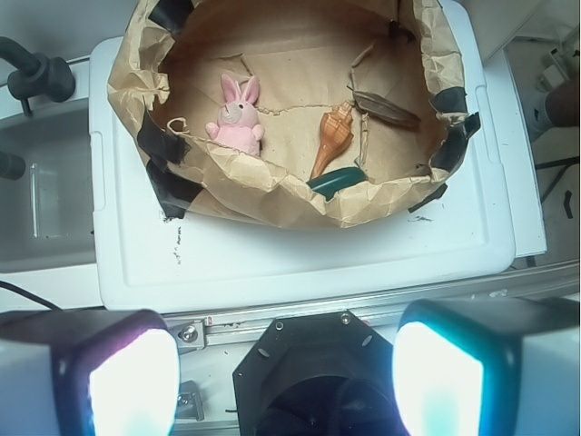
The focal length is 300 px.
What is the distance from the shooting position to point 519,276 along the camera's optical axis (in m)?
0.281

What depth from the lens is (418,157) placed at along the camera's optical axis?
0.290m

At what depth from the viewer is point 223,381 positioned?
0.924 ft

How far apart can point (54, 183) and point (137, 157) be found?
0.338 feet

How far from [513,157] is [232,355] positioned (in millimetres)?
344

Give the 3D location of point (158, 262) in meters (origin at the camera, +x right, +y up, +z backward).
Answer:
(-0.116, -0.039, -0.293)

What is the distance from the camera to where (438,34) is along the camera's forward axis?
0.197 metres

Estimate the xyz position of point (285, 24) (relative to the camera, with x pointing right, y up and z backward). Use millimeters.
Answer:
(10, 202, -298)

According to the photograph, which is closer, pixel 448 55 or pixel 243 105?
pixel 448 55

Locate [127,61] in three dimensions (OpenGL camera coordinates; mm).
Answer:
(-107, 116, -207)

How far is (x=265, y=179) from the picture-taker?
186 mm

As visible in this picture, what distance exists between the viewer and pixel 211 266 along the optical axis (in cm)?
29.0

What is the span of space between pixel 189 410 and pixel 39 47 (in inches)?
16.67

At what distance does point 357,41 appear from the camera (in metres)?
0.300

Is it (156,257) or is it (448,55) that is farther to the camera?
(156,257)

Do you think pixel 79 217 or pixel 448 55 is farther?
pixel 79 217

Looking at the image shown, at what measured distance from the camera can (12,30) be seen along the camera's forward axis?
0.282 m

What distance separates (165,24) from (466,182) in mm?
302

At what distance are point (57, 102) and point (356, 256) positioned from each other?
1.193ft

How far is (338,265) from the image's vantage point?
0.286 m

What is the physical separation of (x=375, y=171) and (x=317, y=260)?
0.104 m
